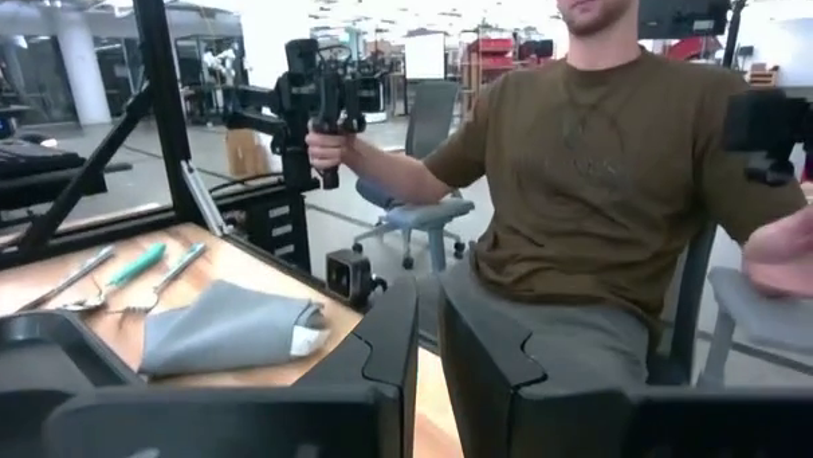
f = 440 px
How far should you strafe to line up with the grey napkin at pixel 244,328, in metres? left 0.146 m
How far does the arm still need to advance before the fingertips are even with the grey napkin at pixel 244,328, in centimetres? 25.5 cm
